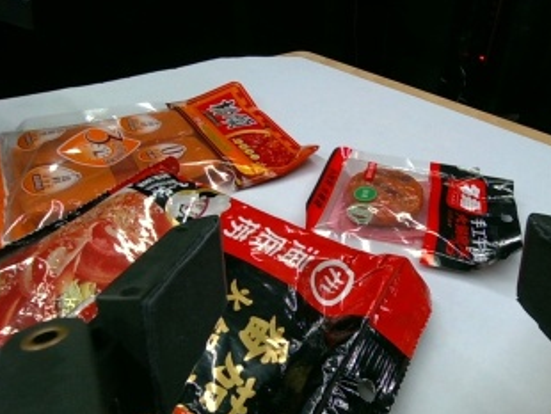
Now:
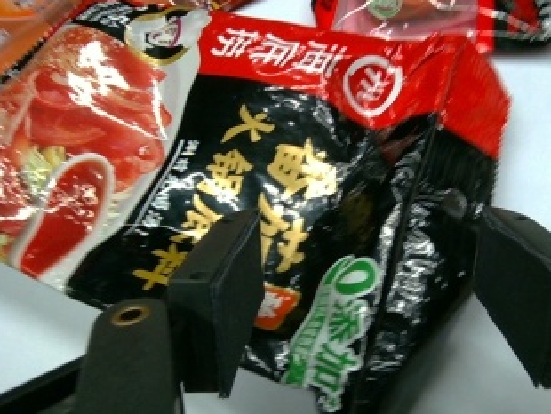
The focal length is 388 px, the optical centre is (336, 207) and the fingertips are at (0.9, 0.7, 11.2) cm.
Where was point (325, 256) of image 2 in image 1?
out of view
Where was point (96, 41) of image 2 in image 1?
[145, 206]
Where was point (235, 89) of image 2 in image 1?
[232, 266]
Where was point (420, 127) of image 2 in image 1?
[354, 325]
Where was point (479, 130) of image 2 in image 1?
[399, 334]
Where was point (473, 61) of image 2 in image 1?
[407, 279]
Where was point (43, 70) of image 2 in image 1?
[101, 222]
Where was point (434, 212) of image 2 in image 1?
[349, 395]
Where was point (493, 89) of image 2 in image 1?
[418, 303]
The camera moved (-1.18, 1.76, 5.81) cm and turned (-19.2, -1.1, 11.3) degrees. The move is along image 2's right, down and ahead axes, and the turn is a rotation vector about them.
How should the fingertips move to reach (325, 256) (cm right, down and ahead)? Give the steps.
In image 1: out of view, so can't triangulate
Depth ≈ 12.4 cm
Right of the camera = (x - centre x) × depth / focal length = (325 - 336) × 12.4 / 388 = -0.4 cm
Down from the camera = (y - centre y) × depth / focal length = (256 - 207) × 12.4 / 388 = 1.6 cm
From the fingertips = (right, down, depth) - fingertips = (-0.4, 1.6, 12.4) - (0.9, 0.7, 11.2) = (-1.3, 0.9, 1.2) cm
Would the fingertips close on that exact spot? maybe
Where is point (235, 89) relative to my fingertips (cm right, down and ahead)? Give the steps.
In image 1: (232, 266)
Lens distortion: small
Without the rotation = (232, 266) rotated by (19.2, 1.1, -11.3) degrees = (241, 154)
Shift in y = 154 - 89 = 65 px
Pixels from centre = 154 - 207 = -53 px
Depth = (focal length × move down - pixels from centre × move ahead) / shift = (388 × 1.76 - (-53) × 5.81) / 65 = (682.88 - (-307.93)) / 65 = 990.81 / 65 = 15.2 cm
Right of the camera = (x - centre x) × depth / focal length = (235 - 336) × 15.2 / 388 = -4.0 cm
Down from the camera = (y - centre y) × depth / focal length = (89 - 207) × 15.2 / 388 = -4.6 cm
From the fingertips = (right, down, depth) - fingertips = (-4.0, -4.6, 15.2) - (0.9, 0.7, 11.2) = (-4.9, -5.3, 4.0) cm
Would the fingertips close on that exact spot? no
